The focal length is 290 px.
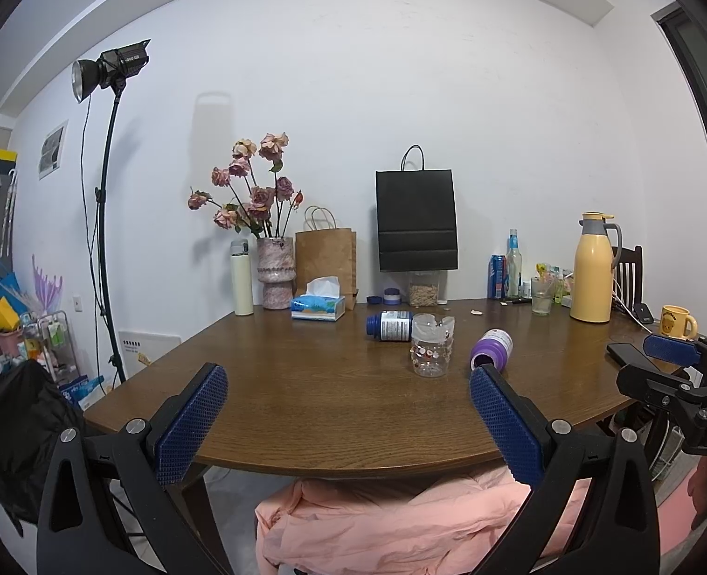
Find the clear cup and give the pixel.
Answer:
(432, 351)

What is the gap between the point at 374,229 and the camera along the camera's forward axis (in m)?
1.01

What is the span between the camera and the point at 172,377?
41.7 cm

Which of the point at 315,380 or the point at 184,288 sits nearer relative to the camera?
the point at 315,380

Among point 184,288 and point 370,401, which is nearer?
point 370,401

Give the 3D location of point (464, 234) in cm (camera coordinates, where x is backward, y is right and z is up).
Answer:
(-101.3, 41.9, 19.7)

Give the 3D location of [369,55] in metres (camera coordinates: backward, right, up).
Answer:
(-0.895, 0.072, 0.950)

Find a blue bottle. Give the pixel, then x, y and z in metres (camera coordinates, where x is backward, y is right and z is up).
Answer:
(390, 326), at (-0.603, 0.078, -0.081)

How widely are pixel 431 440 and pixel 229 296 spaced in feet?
3.20

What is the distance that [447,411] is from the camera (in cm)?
33.9

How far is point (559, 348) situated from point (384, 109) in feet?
3.20

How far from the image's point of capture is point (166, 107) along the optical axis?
0.92 m

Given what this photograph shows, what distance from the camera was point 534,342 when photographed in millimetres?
543

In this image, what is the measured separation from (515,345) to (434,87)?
3.269 feet

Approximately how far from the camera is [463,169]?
3.188ft

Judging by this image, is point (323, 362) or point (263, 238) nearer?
point (323, 362)

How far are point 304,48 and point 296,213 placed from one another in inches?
29.31

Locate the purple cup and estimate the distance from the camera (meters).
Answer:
(492, 349), 0.400 meters

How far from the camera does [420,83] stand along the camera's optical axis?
915mm

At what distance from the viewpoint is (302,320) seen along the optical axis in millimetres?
816

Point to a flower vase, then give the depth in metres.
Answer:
[275, 279], 0.920 metres
